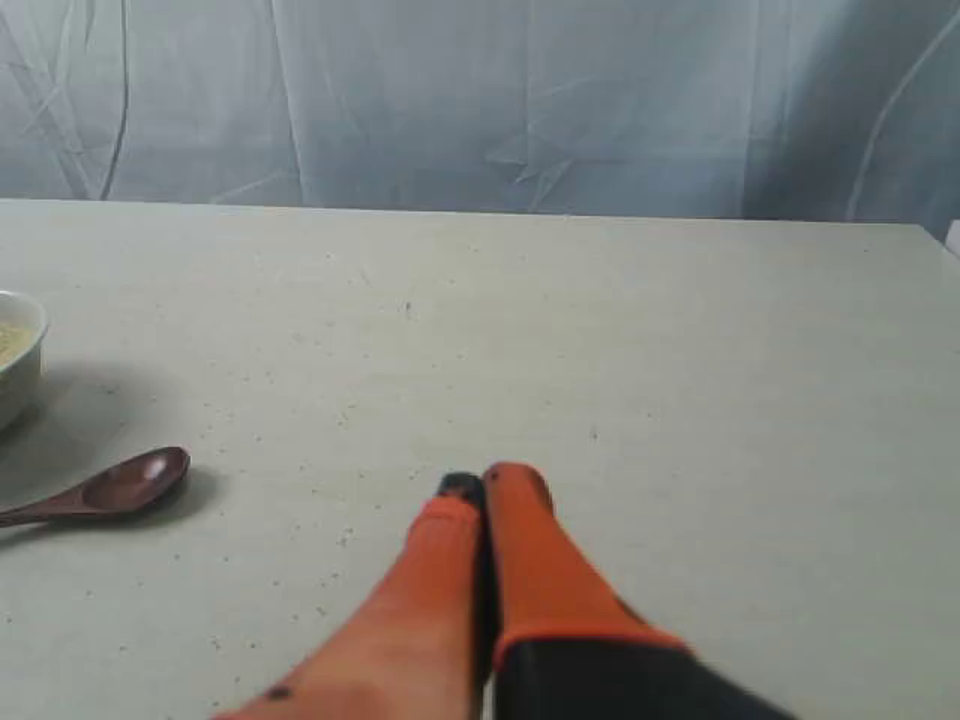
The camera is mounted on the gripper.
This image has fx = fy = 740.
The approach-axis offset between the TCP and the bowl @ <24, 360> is twenty-five centimetres.
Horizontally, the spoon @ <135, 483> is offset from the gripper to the left.
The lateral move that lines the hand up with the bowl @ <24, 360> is twenty-three centimetres to the left.
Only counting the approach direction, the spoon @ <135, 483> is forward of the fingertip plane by twenty-two centimetres.
